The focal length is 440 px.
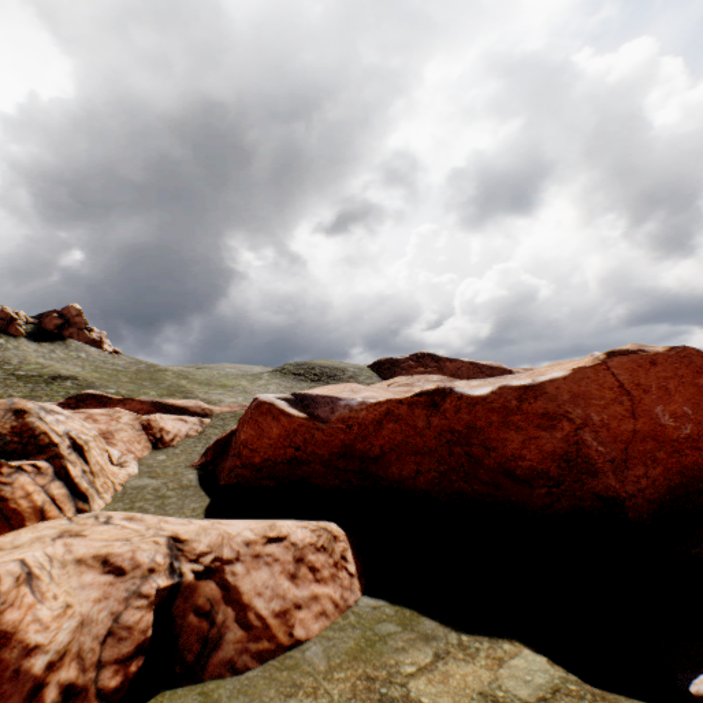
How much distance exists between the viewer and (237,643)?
13.5 meters

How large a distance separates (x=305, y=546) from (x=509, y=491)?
1235cm

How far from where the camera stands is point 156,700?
11.6 metres

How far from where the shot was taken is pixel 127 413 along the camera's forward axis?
34251 millimetres

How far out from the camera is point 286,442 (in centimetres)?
2608

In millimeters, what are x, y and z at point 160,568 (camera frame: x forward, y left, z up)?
(13307, 5762, -6514)

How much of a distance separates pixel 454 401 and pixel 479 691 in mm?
12700

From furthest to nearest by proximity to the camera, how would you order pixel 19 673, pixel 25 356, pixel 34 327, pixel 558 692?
1. pixel 34 327
2. pixel 25 356
3. pixel 558 692
4. pixel 19 673

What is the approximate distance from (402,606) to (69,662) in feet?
34.8

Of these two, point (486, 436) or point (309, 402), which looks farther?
point (309, 402)

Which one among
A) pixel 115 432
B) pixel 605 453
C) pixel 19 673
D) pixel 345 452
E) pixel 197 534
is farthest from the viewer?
pixel 115 432

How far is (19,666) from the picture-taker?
9450 millimetres

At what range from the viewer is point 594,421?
22.2m

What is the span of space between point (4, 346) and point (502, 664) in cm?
7056

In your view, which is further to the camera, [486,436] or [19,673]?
[486,436]

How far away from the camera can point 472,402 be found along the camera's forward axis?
2306 centimetres

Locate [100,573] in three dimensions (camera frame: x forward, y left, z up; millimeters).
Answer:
(11999, 6868, -6062)

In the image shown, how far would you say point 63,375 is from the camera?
171 ft

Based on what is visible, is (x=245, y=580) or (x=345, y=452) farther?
(x=345, y=452)

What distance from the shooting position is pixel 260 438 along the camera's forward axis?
26.3 meters

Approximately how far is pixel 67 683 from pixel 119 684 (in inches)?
49.5

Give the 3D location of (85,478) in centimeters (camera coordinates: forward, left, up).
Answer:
(2304, 1419, -674)

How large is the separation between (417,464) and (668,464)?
12333mm
